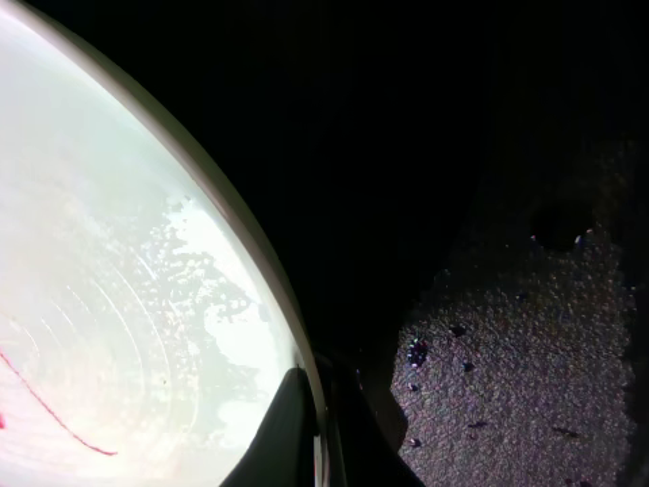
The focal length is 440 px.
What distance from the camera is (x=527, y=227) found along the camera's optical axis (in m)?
0.081

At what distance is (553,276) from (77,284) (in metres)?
0.103

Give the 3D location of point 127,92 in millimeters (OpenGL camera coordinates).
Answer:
(-34, 26, -74)

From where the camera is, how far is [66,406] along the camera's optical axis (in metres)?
0.122

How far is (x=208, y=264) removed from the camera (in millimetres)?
92

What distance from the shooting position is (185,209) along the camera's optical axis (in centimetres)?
8.5

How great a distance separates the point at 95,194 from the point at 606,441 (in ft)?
0.408

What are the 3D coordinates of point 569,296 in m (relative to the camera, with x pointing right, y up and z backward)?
(0.047, -0.010, -0.086)

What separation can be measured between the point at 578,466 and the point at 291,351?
75 mm

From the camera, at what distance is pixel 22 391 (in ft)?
0.400

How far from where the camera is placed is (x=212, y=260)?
3.57 inches

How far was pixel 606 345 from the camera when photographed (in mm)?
90

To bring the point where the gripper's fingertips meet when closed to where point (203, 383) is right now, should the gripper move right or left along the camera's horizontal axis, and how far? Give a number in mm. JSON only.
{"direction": "left", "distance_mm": 26}

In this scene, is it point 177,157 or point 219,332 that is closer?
point 177,157

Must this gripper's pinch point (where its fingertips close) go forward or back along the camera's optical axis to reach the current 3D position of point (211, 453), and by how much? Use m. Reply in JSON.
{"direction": "forward", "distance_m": 0.026}

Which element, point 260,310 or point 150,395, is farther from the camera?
point 150,395

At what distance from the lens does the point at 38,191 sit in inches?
3.47

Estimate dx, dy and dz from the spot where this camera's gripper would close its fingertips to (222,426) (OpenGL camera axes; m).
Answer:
(-0.023, -0.014, -0.020)

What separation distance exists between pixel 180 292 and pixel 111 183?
2.8 centimetres

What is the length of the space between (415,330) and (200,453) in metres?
0.073

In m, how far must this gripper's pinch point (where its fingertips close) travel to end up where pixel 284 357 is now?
0.011

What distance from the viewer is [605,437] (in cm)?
10.1

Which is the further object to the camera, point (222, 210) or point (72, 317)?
point (72, 317)

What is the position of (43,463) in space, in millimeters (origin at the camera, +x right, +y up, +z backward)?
(-90, -70, -135)
